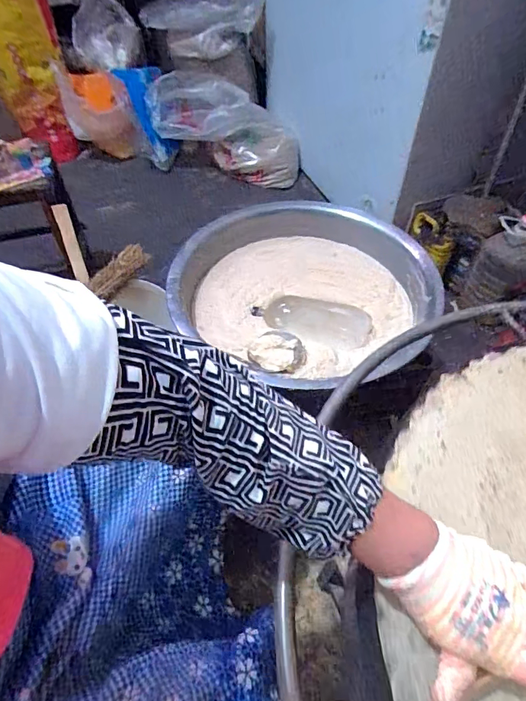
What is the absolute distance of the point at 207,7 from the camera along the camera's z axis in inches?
66.06

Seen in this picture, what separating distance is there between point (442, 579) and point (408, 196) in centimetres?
123.5

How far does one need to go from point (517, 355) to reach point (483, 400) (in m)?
0.090

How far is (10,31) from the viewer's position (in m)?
1.889

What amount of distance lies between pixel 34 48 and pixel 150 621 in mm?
2338

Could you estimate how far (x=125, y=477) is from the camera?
19.43 inches

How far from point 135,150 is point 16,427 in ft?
6.311

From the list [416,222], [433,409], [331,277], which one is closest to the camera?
[433,409]

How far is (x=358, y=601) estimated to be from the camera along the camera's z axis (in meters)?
0.781

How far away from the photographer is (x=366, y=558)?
0.336 meters

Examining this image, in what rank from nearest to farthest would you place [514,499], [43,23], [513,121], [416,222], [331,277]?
[514,499]
[331,277]
[513,121]
[416,222]
[43,23]

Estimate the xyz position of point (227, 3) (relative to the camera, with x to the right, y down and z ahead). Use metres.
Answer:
(-0.132, -1.273, 1.569)

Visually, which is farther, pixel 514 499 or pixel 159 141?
pixel 159 141

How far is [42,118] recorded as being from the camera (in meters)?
1.994

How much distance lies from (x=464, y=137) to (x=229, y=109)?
0.895 metres

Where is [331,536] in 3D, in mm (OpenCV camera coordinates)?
(51, 139, 320)

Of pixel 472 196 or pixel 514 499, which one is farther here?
pixel 472 196

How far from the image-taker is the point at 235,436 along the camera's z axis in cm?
29.6

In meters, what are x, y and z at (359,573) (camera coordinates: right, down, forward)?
(0.176, 0.409, 0.784)

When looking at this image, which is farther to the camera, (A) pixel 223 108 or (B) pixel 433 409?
(A) pixel 223 108

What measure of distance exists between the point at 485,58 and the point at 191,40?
1107 millimetres

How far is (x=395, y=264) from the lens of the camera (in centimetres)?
96.1

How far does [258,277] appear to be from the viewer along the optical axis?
0.965 metres
